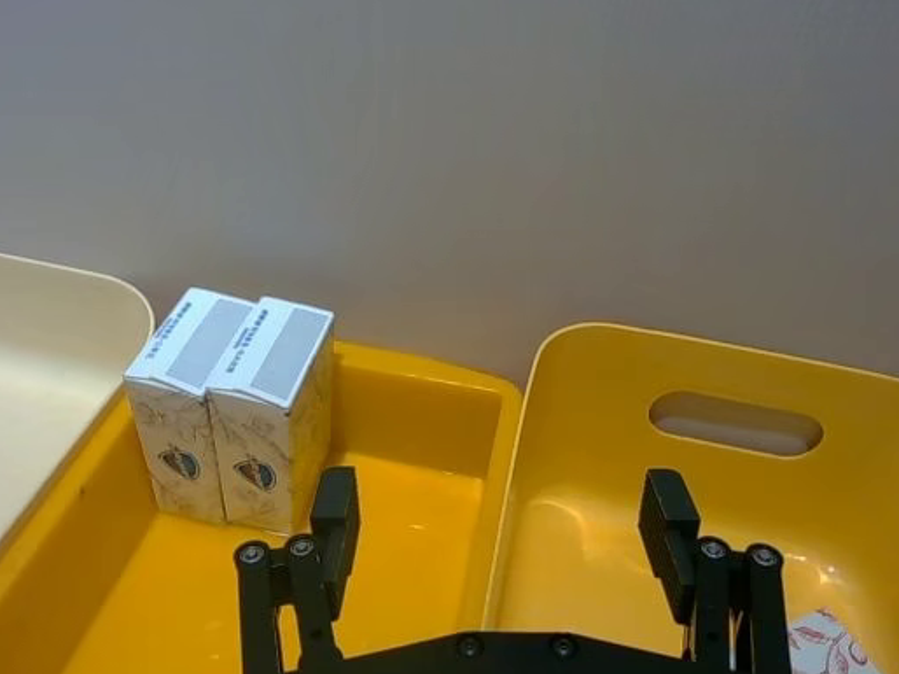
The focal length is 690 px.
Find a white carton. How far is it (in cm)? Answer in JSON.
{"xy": [167, 379], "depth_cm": 27.6}
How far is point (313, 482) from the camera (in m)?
0.343
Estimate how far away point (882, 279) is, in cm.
26.7
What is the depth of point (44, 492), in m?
0.266
